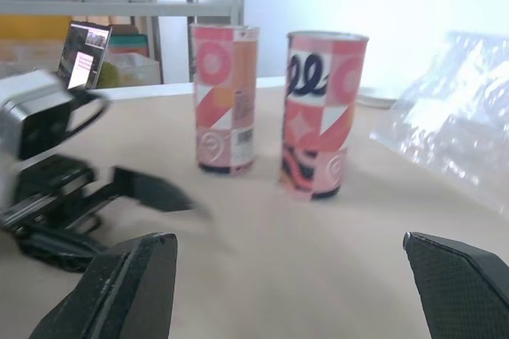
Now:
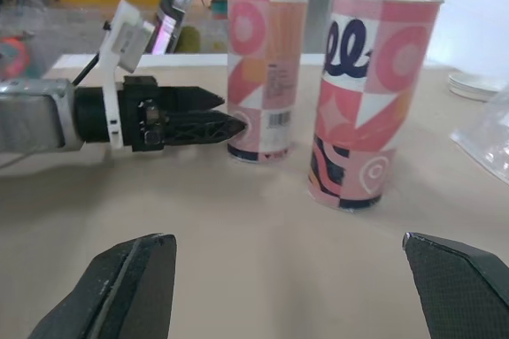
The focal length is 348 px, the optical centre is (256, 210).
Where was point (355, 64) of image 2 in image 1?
[316, 86]
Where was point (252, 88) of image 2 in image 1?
[222, 112]
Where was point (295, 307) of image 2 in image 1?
[313, 273]
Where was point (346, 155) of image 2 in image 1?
[314, 156]
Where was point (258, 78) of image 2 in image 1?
[227, 103]
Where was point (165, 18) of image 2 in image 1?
[78, 54]
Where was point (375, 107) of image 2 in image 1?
[333, 117]
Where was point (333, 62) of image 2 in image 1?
[297, 86]
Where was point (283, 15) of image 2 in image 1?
[244, 51]
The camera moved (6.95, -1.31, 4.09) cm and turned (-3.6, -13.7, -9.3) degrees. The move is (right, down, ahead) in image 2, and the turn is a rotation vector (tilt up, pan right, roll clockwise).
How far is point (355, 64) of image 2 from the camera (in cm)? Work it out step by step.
Match in image 1: (316, 86)
Lens distortion: small
Without the rotation = (316, 86) rotated by (3.6, 13.7, 9.3) degrees = (434, 69)
Parallax in x = 434 - 355 = 79 px
Pixels from centre = 434 - 256 = 178 px
Depth = (focal length · move right - pixels from centre · move ahead) / parallax = (348 · 6.95 - 178 · 4.09) / 79 = (2418.6 - 728.02) / 79 = 1690.58 / 79 = 21.4 cm
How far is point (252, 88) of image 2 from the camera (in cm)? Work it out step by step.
Match in image 1: (222, 112)
Lens distortion: small
Without the rotation = (222, 112) rotated by (3.6, 13.7, 9.3) degrees = (324, 89)
Parallax in x = 324 - 252 = 72 px
Pixels from centre = 324 - 256 = 68 px
Depth = (focal length · move right - pixels from centre · move ahead) / parallax = (348 · 6.95 - 68 · 4.09) / 72 = (2418.6 - 278.12) / 72 = 2140.48 / 72 = 29.7 cm
